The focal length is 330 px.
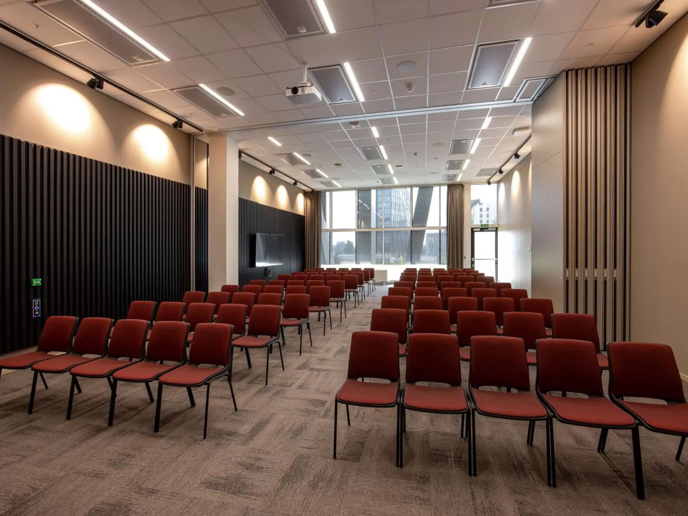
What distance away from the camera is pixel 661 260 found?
427 centimetres

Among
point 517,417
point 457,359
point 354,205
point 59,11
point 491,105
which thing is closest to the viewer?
point 517,417

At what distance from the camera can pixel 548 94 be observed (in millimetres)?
5835

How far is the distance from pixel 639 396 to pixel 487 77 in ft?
17.0

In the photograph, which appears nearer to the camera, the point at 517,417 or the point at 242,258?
the point at 517,417

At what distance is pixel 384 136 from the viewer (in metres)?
8.37

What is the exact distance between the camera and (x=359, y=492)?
213 centimetres

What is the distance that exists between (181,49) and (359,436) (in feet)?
18.3

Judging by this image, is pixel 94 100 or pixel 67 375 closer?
pixel 67 375

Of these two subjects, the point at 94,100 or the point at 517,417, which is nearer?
the point at 517,417

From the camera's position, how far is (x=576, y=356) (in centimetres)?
257

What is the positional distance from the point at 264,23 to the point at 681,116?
537cm

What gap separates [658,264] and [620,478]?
137 inches

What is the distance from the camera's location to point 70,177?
18.1 feet

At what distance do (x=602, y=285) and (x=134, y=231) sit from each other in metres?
8.47

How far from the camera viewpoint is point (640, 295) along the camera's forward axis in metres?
4.70

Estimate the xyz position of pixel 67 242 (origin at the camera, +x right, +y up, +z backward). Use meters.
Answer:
(-4.41, 0.25, -5.42)

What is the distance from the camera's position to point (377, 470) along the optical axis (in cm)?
234

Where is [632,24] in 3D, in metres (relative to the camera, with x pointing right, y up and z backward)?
(3.72, 3.01, -4.12)

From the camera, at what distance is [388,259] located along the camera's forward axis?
50.5 ft

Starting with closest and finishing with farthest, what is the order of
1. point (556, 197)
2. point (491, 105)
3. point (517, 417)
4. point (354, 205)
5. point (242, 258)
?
point (517, 417) < point (556, 197) < point (491, 105) < point (242, 258) < point (354, 205)

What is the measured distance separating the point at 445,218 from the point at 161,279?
11236 millimetres

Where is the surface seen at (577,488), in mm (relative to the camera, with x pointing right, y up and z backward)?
(1537, -1513, -2113)
